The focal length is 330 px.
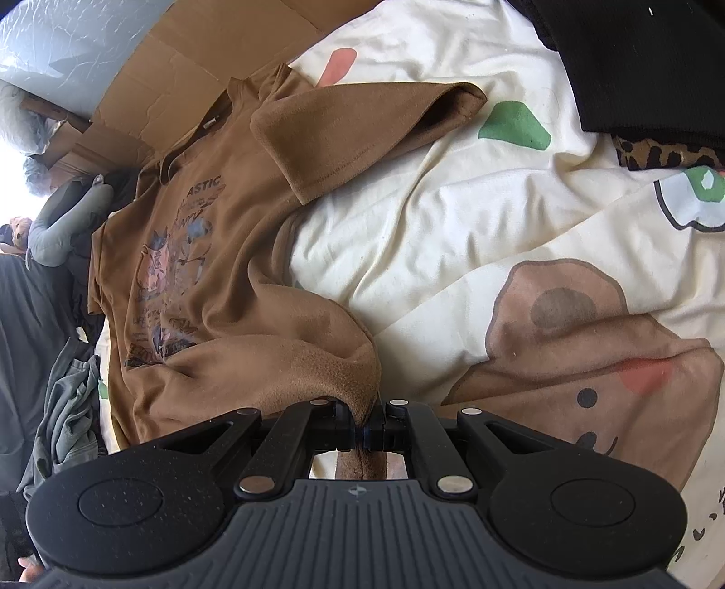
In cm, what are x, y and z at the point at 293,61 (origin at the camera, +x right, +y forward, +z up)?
(-9.5, 38.8, 35.0)

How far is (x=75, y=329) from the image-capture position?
23.79 inches

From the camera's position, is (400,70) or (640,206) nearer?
(640,206)

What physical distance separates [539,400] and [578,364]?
0.03 meters

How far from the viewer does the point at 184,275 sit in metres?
0.37

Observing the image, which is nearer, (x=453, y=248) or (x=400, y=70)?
(x=453, y=248)

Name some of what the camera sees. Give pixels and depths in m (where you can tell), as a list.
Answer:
- black garment [644, 59]
- T-shirt [218, 281]: 0.323 m

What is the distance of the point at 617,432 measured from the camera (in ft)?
0.42

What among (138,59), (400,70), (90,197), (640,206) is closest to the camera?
(640,206)

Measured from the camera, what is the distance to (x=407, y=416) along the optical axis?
0.10 m

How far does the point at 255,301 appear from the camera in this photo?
29.3cm

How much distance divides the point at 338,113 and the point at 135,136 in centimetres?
64.7

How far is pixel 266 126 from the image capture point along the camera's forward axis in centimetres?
24.1

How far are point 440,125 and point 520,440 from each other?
222 mm

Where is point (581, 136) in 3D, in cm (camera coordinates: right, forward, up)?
(14.3, 16.5, 11.0)

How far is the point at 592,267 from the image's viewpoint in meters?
0.15

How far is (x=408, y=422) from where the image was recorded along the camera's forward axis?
9.2 centimetres

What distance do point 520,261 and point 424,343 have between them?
74mm
